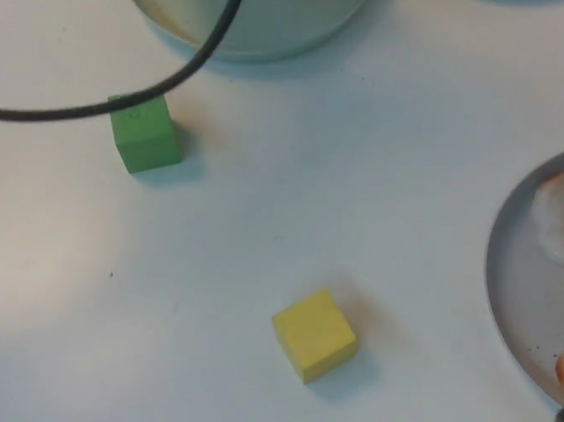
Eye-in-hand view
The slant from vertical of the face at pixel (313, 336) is 84°.
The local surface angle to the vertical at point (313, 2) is 86°.
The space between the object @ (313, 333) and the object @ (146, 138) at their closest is 135 millimetres.
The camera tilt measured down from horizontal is 63°.
